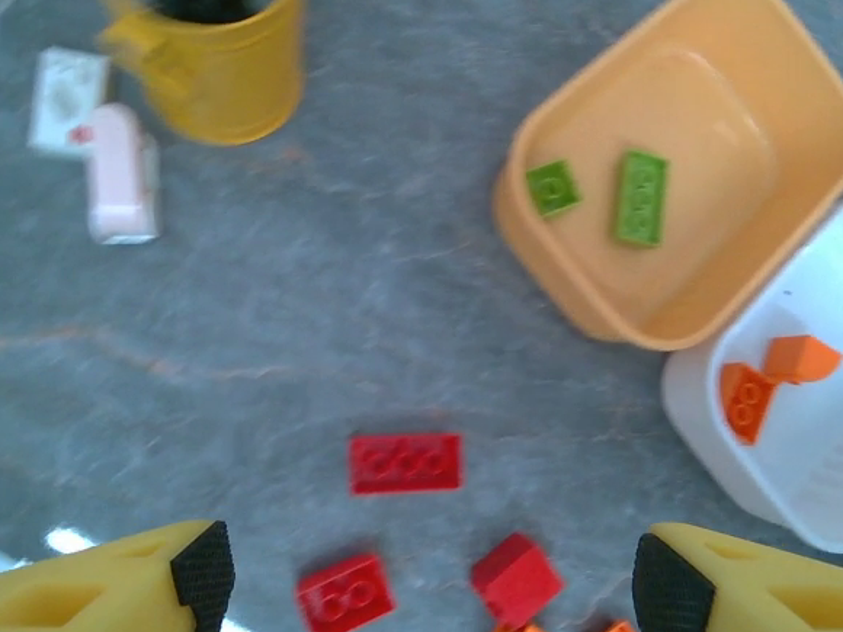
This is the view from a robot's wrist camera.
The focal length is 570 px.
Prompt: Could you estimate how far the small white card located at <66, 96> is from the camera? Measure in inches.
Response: 12.1 in

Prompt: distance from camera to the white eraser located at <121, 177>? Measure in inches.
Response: 11.5 in

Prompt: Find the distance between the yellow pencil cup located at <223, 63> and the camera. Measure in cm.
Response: 25.4 cm

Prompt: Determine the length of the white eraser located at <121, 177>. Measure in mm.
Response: 71 mm

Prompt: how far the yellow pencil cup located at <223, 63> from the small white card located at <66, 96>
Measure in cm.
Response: 11.8 cm

